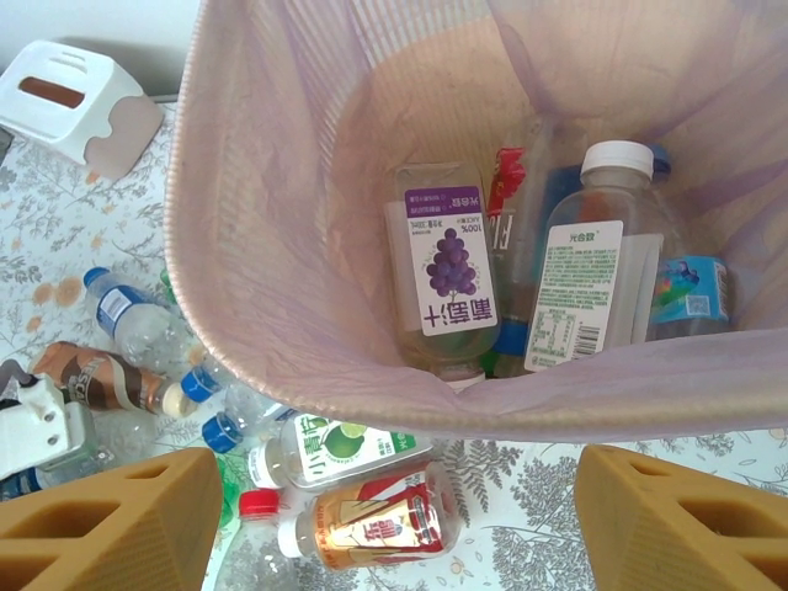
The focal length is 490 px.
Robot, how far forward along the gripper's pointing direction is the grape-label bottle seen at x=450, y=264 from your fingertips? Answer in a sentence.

Along where the gripper points, the separation between its tips and the grape-label bottle seen at x=450, y=264 is 21.9 cm.

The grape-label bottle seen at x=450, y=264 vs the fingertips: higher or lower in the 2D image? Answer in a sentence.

In the 2D image, the grape-label bottle seen at x=450, y=264 appears higher than the fingertips.

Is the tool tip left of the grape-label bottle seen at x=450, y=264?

yes

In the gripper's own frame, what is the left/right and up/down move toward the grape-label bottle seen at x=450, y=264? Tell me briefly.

Go 3.4 cm right and 4.8 cm down.

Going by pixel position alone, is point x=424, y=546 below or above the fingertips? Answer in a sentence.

In the image, point x=424, y=546 is below the fingertips.

